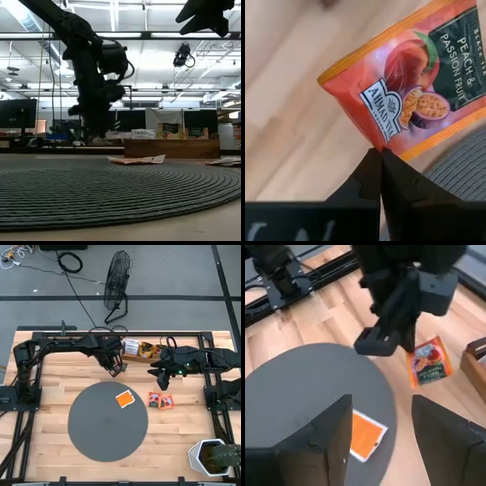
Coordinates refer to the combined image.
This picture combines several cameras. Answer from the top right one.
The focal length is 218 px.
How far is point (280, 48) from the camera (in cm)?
13.8
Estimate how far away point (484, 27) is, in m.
0.155
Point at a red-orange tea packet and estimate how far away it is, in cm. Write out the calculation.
Position in the image: (413, 80)
Opposite edges: (354, 123), (482, 43)
Apparent size = sqrt((482 - 354)**2 + (123 - 43)**2) = 151 px
True size ~ 7.0 cm
Depth = focal length * true size / apparent size = 218 * 7.0 / 151 = 10.1 cm
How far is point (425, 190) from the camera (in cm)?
6.4
